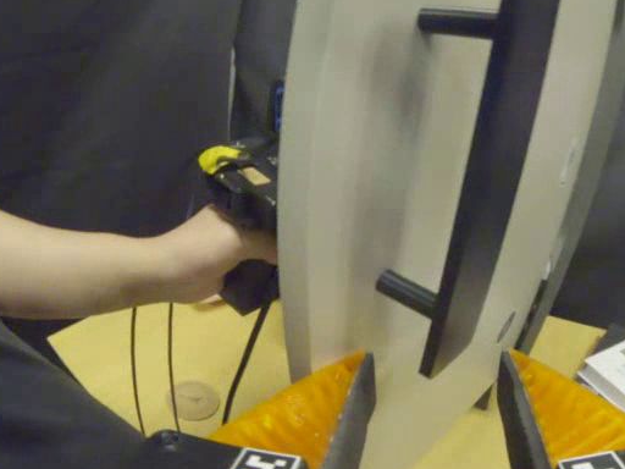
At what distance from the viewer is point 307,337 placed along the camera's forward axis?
13.7 cm

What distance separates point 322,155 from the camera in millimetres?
106

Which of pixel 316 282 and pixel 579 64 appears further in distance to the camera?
pixel 579 64

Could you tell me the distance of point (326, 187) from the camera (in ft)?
0.369

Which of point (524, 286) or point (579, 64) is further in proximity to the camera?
point (524, 286)

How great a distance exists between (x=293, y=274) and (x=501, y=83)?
0.292 feet

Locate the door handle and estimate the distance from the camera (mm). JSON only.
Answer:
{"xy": [486, 164], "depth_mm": 96}

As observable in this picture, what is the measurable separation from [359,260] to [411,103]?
64 millimetres

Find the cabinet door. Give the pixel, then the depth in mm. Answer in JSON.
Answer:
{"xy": [383, 126], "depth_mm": 116}

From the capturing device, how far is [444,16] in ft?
0.315

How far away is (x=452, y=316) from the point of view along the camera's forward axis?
0.420ft

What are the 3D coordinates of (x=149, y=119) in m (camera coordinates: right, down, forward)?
(-0.373, -0.265, 0.779)

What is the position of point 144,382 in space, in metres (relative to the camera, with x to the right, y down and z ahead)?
(-0.287, 0.261, 0.550)

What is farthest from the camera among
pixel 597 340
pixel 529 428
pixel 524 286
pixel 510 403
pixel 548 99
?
pixel 597 340

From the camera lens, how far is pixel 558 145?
8.95 inches

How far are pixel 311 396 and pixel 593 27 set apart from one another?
0.312 meters

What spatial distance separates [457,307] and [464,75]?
98 mm

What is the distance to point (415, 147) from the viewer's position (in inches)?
5.13

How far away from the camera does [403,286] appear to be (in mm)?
145
